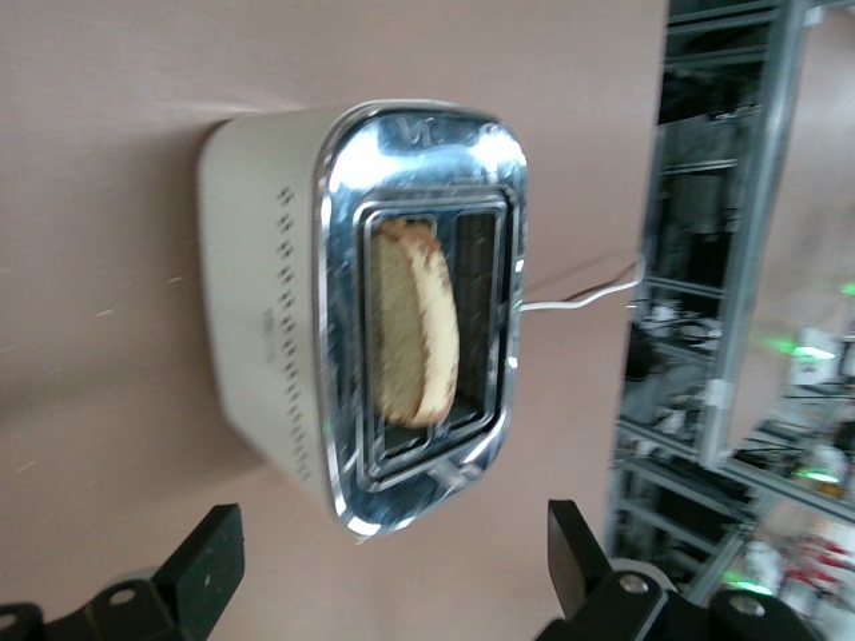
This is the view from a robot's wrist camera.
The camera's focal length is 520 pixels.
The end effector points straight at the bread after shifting 0.4 cm to the right and 5.4 cm up.
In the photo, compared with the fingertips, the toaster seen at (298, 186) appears higher.
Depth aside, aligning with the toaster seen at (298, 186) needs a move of 5.1 cm to the left and 11.4 cm up.
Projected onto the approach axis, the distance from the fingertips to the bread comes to 8.5 cm.
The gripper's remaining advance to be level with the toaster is 9.5 cm.
